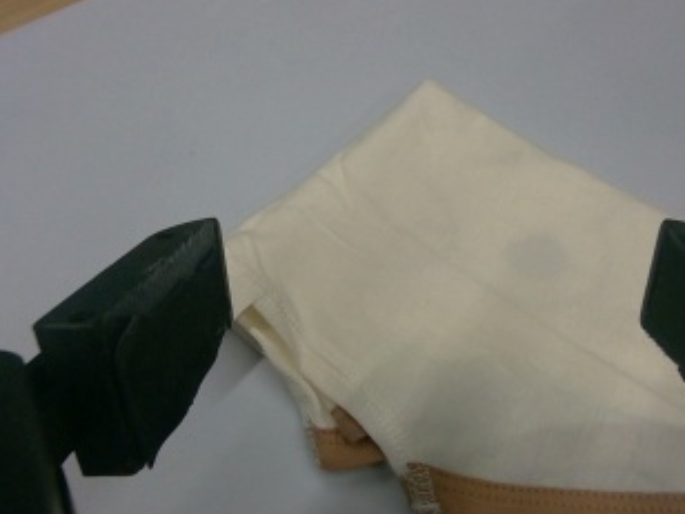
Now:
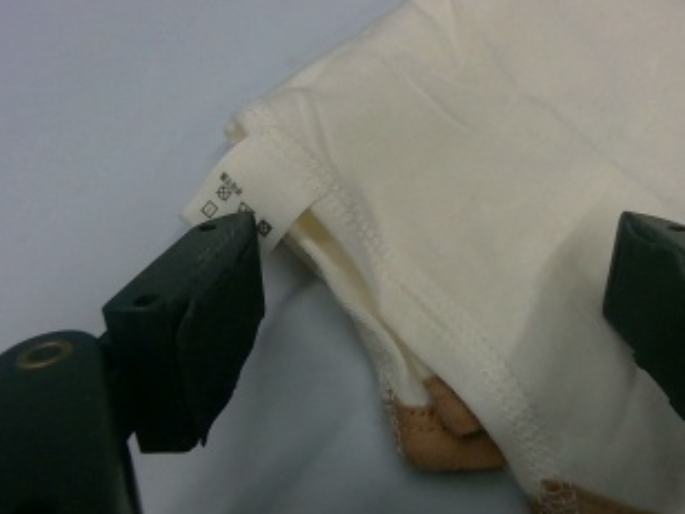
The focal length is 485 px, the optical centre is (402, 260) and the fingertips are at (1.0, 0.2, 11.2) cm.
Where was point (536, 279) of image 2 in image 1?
[402, 340]
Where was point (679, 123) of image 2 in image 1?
[493, 237]
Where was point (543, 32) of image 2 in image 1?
[404, 186]
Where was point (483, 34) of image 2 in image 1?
[364, 190]
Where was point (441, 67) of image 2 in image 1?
[337, 213]
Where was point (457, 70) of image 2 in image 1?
[348, 213]
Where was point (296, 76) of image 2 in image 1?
[243, 224]
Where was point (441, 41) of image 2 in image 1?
[337, 196]
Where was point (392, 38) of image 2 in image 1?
[305, 197]
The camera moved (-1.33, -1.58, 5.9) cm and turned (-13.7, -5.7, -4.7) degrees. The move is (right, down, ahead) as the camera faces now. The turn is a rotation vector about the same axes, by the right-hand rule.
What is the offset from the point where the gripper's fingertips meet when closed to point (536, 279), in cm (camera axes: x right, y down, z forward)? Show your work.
Same point in image 1: (402, 340)
Lens distortion: small
With the camera's turn undone = (402, 340) rotated by (13.7, 5.7, 4.7) degrees = (449, 225)
Shift in x = 449 - 536 = -87 px
Pixels from centre = 449 - 402 = 47 px
Depth = (focal length * move right - pixels from centre * move ahead) / shift = (485 * (-1.33) - 47 * 5.9) / (-87) = (-645.05 - 277.3) / (-87) = -922.35 / (-87) = 10.6 cm
Right of the camera = (x - centre x) * depth / focal length = (536 - 402) * 10.6 / 485 = 2.9 cm
Down from the camera = (y - centre y) * depth / focal length = (279 - 260) * 10.6 / 485 = 0.4 cm
Offset = (right, down, depth) - fingertips = (2.9, 0.4, 10.6) - (1.0, 0.2, 11.2) = (1.9, 0.2, -0.6) cm
Between the fingers? yes
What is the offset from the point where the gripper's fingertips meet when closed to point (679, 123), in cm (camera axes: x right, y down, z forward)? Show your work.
Same point in image 1: (493, 237)
Lens distortion: small
With the camera's turn undone = (493, 237) rotated by (13.7, 5.7, 4.7) degrees = (556, 125)
Shift in x = 556 - 679 = -123 px
Pixels from centre = 556 - 402 = 154 px
Depth = (focal length * move right - pixels from centre * move ahead) / shift = (485 * (-1.33) - 154 * 5.9) / (-123) = (-645.05 - 908.6) / (-123) = -1553.65 / (-123) = 12.6 cm
Right of the camera = (x - centre x) * depth / focal length = (679 - 402) * 12.6 / 485 = 7.2 cm
Down from the camera = (y - centre y) * depth / focal length = (123 - 260) * 12.6 / 485 = -3.6 cm
Offset = (right, down, depth) - fingertips = (7.2, -3.6, 12.6) - (1.0, 0.2, 11.2) = (6.2, -3.8, 1.4) cm
Between the fingers? no
